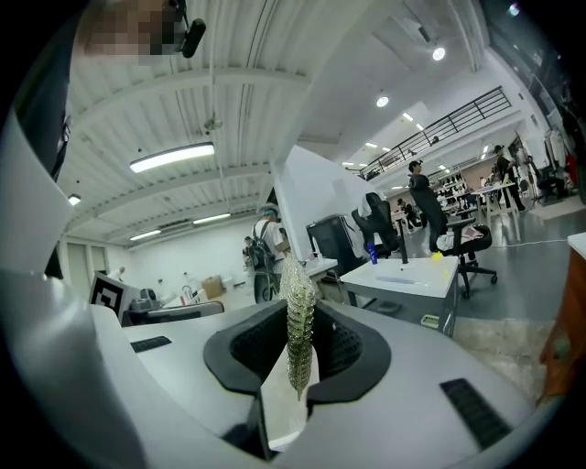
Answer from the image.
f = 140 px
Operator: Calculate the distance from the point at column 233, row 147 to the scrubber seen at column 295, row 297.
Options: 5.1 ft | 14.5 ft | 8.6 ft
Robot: 8.6 ft
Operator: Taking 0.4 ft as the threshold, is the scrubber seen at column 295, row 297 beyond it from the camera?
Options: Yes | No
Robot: No
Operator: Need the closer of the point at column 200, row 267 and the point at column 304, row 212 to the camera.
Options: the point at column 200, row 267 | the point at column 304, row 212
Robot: the point at column 304, row 212
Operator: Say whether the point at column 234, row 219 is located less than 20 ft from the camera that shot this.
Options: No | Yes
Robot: Yes
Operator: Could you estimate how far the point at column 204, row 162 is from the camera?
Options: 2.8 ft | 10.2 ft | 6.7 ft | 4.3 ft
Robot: 6.7 ft
